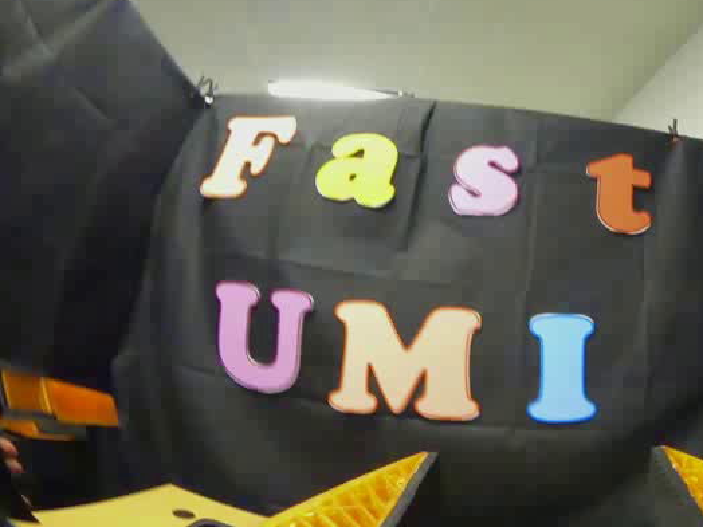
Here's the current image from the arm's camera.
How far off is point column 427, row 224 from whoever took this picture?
About 114.7 centimetres.
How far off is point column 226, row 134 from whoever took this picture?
About 142.9 centimetres.
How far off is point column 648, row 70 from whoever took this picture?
About 181.0 centimetres.
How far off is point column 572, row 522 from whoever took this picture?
About 78.8 centimetres.
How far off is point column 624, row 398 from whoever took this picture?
About 83.6 centimetres.
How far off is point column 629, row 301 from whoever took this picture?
About 92.4 centimetres.
